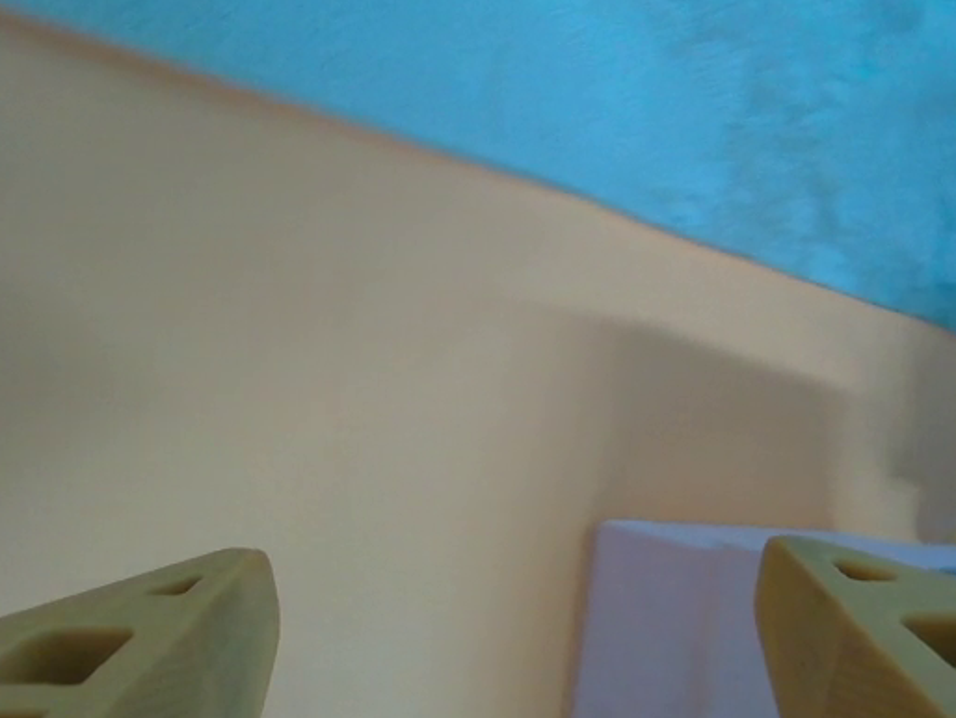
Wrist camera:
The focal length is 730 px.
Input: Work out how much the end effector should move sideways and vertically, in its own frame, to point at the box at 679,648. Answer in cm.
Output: Move 3.7cm right and 6.5cm down.
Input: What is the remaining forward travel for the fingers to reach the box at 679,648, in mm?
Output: About 40mm along the axis.
